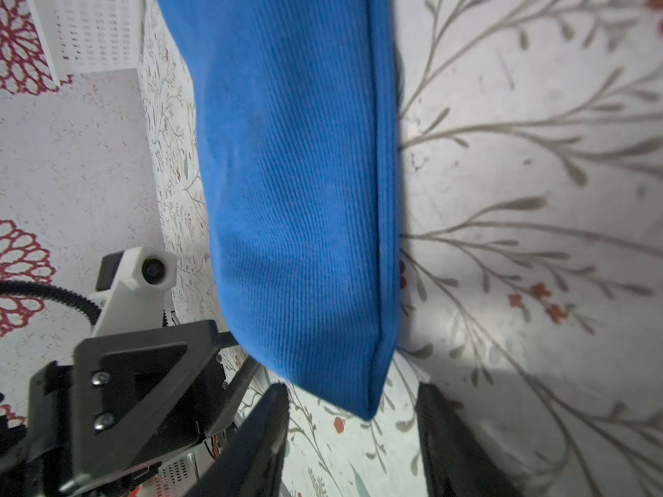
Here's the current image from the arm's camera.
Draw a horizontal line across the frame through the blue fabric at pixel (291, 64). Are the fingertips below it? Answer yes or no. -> Yes.
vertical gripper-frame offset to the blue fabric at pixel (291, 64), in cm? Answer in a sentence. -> On the wrist cam picture, the blue fabric is away from where the fingers aim, vertically, by 9.5cm up.
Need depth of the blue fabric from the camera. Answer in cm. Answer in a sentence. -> Judging by eye, the blue fabric is 8.8cm from the camera.
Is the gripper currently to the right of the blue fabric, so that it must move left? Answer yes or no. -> Yes.
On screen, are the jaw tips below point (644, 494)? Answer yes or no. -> No.
